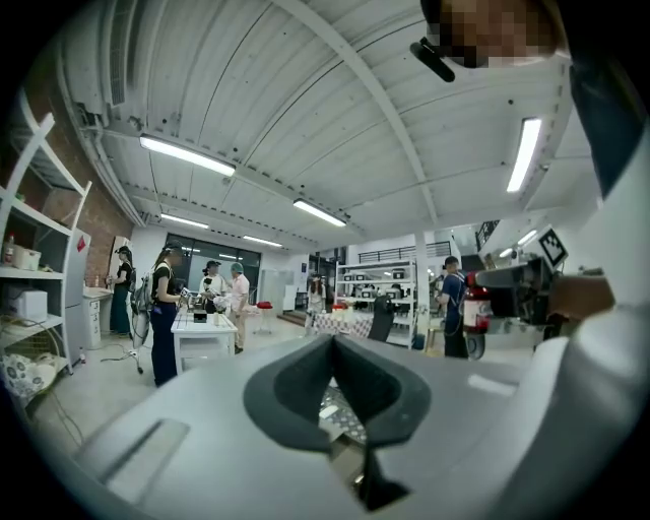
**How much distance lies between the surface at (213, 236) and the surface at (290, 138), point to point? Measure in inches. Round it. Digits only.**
169

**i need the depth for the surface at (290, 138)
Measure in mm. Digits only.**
1526

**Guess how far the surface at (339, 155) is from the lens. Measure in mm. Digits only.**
1794

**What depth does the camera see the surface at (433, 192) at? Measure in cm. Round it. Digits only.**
229

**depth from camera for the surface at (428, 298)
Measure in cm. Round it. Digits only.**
295

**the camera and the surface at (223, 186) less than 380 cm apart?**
Yes

